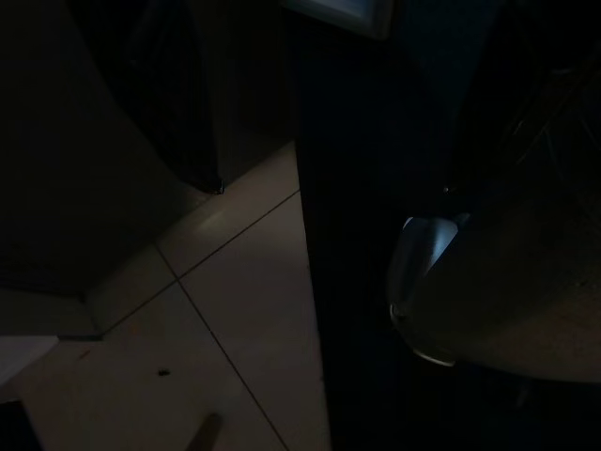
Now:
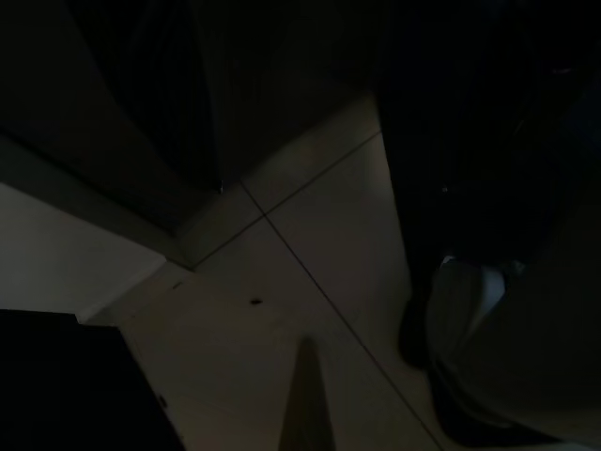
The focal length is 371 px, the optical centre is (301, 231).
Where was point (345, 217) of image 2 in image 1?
[257, 283]
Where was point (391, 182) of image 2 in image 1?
[306, 246]
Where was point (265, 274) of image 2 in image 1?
[174, 343]
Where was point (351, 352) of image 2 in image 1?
[257, 427]
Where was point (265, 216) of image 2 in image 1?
[178, 281]
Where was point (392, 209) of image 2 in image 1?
[305, 275]
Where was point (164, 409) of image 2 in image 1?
out of view
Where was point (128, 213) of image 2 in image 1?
[14, 296]
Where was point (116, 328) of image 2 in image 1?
[19, 402]
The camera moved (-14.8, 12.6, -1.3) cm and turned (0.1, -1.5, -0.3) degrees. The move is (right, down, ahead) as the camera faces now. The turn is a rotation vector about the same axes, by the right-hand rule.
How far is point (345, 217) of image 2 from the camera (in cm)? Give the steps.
Same point in image 1: (257, 283)
Lens distortion: small
Without the rotation = (257, 283) rotated by (-0.1, 1.5, 0.3) degrees = (267, 283)
Disparity in x = 267 - 345 = -78 px
Pixels from centre = 267 - 301 = -34 px
Depth = (focal length · move right - pixels from centre · move ahead) / disparity = (371 · (-14.8) - (-34) · (-1.3)) / (-78) = (-5490.8 - 44.2) / (-78) = -5535 / (-78) = 71.0 cm
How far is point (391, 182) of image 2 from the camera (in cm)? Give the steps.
Same point in image 1: (306, 246)
Lens distortion: small
Without the rotation = (306, 246) rotated by (-0.1, 1.5, 0.3) degrees = (316, 247)
Disparity in x = 316 - 391 = -75 px
Pixels from centre = 316 - 301 = 15 px
Depth = (focal length · move right - pixels from centre · move ahead) / disparity = (371 · (-14.8) - 15 · (-1.3)) / (-75) = (-5490.8 - (-19.5)) / (-75) = -5471.3 / (-75) = 73.0 cm
